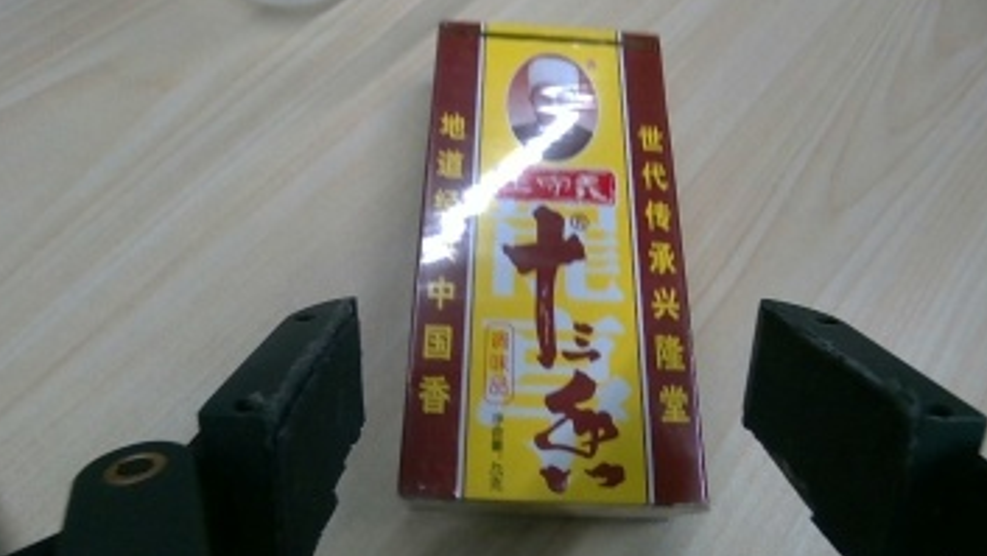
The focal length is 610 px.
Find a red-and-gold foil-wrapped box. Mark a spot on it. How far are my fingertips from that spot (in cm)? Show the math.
Where the fingertips would meet: at (555, 342), depth: about 11.4 cm
Red-and-gold foil-wrapped box: at (555, 423), depth: about 11.7 cm
Ahead = object depth - fingertip depth = 11.7 - 11.4 = 0.3 cm
Right of the fingertips: about 0.0 cm
Down from the fingertips: about 1.6 cm
Distance = sqrt(ahead^2 + right^2 + down^2) = sqrt(0.3^2 + 0.0^2 + 1.6^2) = 1.6 cm
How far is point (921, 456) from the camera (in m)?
0.067
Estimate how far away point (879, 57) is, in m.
0.199
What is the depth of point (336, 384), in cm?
8.7
